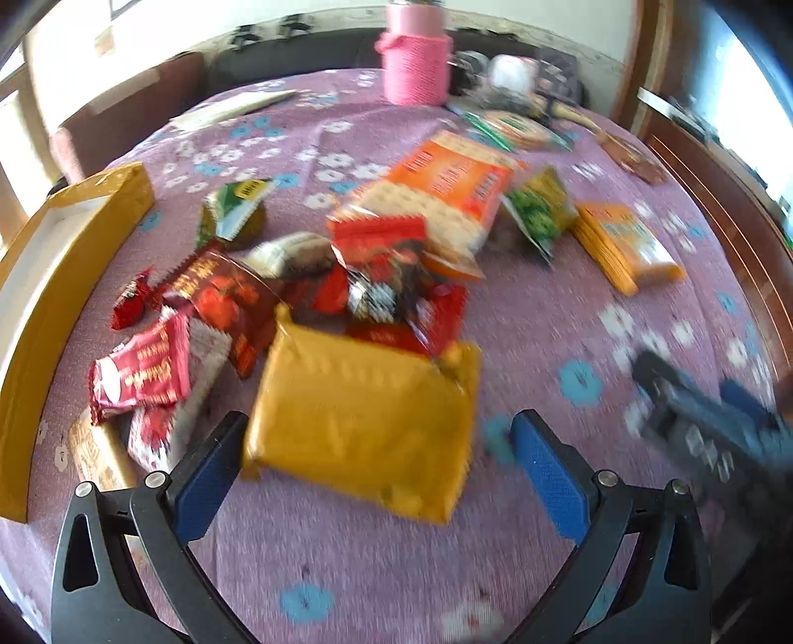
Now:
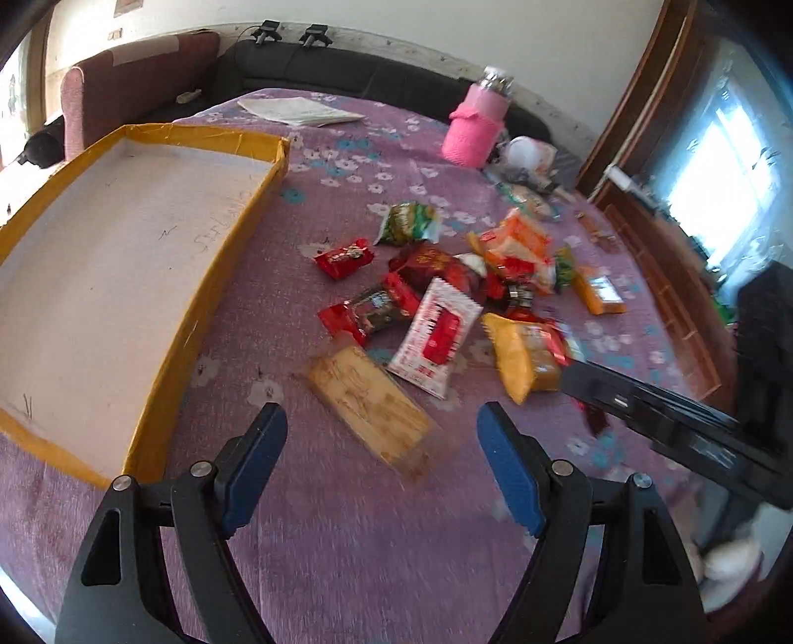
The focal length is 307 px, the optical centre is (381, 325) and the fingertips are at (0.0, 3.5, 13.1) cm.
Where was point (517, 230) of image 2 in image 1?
[414, 166]
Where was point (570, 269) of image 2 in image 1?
[547, 213]
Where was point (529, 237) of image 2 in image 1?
[442, 172]
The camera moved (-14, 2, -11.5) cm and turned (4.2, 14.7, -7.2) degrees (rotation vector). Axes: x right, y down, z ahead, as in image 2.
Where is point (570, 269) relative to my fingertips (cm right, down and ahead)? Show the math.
In image 1: (547, 213)
Lens distortion: too large to triangulate
Depth ≈ 27.2 cm
Right of the camera ≈ 19.7 cm
Down from the camera ≈ -5.9 cm
From the fingertips = (right, down, depth) − fingertips = (19.7, -5.9, 27.2) − (0.0, 3.5, 13.1) = (19.7, -9.4, 14.1) cm
Is that point where the fingertips would close? no
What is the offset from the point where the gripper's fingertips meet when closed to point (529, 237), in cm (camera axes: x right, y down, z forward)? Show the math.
In image 1: (442, 172)
Lens distortion: too large to triangulate
Depth ≈ 26.7 cm
Right of the camera ≈ 14.5 cm
Down from the camera ≈ -8.7 cm
From the fingertips = (right, down, depth) − fingertips = (14.5, -8.7, 26.7) − (0.0, 3.5, 13.1) = (14.5, -12.2, 13.6) cm
Is that point where the fingertips would close? no
